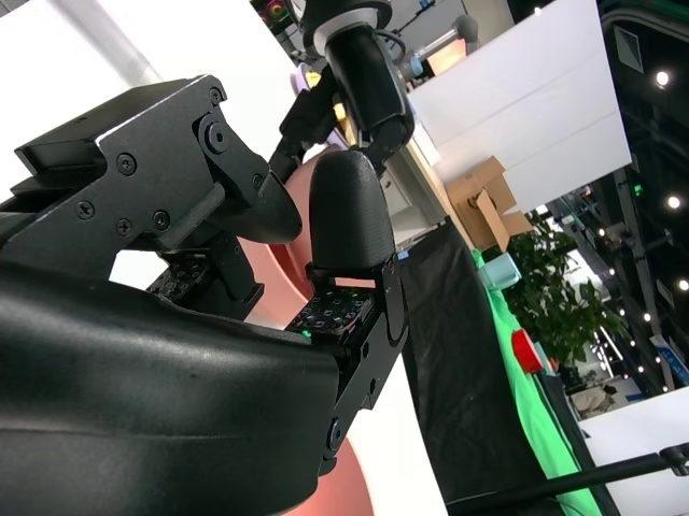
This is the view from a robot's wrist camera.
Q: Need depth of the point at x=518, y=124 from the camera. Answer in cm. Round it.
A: 221 cm.
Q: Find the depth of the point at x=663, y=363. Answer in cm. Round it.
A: 460 cm.
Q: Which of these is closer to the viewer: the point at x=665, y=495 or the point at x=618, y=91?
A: The point at x=665, y=495.
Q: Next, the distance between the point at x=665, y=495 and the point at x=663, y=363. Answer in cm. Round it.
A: 390 cm.
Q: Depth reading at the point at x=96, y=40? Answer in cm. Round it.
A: 31 cm.
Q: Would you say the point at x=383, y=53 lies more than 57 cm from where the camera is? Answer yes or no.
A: No.
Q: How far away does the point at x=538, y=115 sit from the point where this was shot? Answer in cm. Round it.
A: 219 cm.
